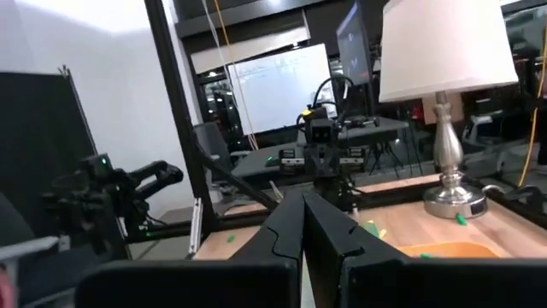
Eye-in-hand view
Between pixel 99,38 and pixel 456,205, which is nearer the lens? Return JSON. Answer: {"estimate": "pixel 456,205"}
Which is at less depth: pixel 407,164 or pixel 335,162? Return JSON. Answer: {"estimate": "pixel 335,162"}
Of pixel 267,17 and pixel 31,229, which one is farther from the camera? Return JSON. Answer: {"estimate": "pixel 267,17"}
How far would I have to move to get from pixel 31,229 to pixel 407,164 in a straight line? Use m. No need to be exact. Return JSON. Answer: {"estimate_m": 3.6}
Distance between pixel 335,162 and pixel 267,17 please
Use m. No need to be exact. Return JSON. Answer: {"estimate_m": 3.4}
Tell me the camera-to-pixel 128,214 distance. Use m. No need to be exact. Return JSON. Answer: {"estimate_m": 0.8}
